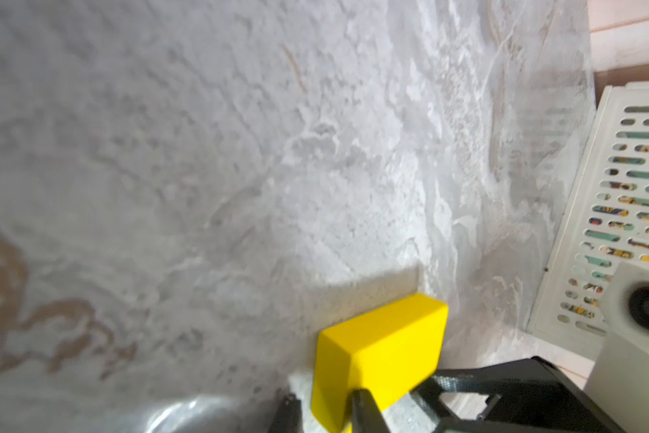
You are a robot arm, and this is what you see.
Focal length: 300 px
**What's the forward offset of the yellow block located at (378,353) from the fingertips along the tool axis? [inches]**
0.3 inches

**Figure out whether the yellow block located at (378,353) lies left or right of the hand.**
right

